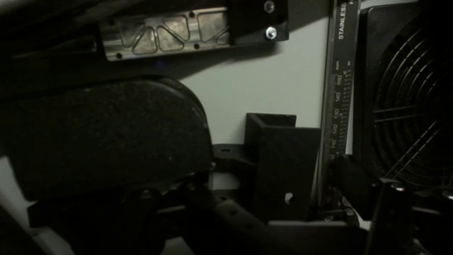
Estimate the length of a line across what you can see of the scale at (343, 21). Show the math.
Actual span ≈ 1.7 cm
Edges: (323, 101), (350, 104)
Apparent span = √((350 - 323)² + (104 - 101)²) = 27 px
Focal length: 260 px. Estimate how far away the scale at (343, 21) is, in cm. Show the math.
Depth = focal length × actual span / apparent span = 260 × 1.7 / 27 = 16.4 cm
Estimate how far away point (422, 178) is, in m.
0.181
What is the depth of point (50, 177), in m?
0.110
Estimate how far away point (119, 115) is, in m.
0.106
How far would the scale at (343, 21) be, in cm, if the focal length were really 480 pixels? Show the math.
Depth = focal length × actual span / apparent span = 480 × 1.7 / 27 = 30.2 cm
